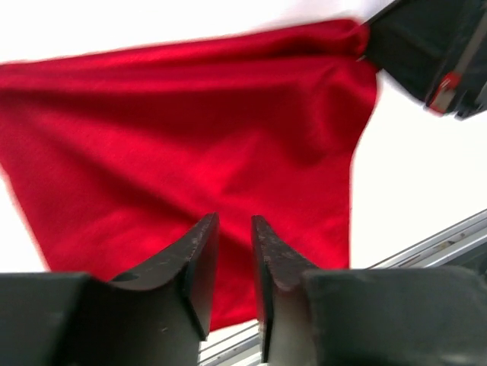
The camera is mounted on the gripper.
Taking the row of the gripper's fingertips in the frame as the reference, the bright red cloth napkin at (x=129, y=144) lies above it.
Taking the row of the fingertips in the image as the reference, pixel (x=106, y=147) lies above it.
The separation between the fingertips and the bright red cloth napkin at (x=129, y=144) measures 9 centimeters.
